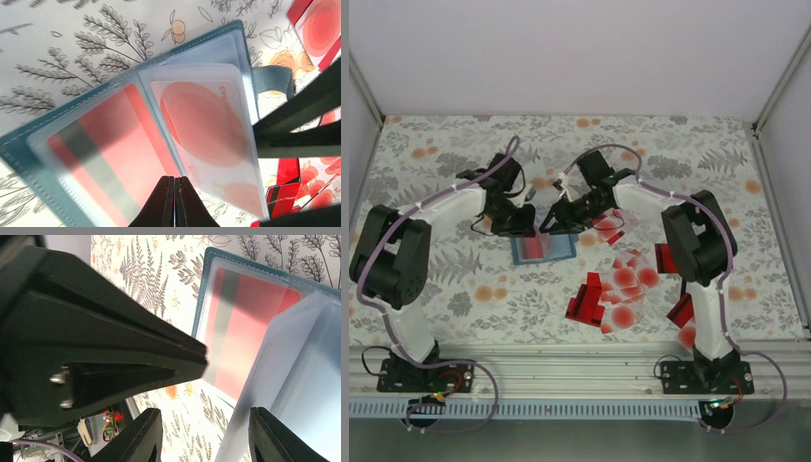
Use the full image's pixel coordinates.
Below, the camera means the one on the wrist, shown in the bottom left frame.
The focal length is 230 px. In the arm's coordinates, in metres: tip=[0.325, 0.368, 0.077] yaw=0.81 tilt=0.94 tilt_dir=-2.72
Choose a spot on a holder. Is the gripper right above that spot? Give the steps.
Holder: at (203, 285)
Where the gripper would land: (285, 390)
Offset right in the image ≈ -0.088 m
Offset up in the image ≈ 0.063 m
Image right, in the arm's axes = (cos(yaw), sin(yaw)) = (cos(0.81), sin(0.81)) = (0.689, 0.724)
Image up, in the arm's axes = (-sin(yaw), cos(yaw)) = (-0.724, 0.689)
Move = offset right × image right + offset up × image up = -0.088 × (0.689, 0.724) + 0.063 × (-0.724, 0.689) = (-0.106, -0.020) m
Target = tip + move = (0.325, 0.368) + (-0.106, -0.020) = (0.219, 0.348) m
Length of the move = √((-0.106)² + (-0.020)²) = 0.108 m
Lined up (within 0.02 m)? 0.108 ≥ 0.02, so no
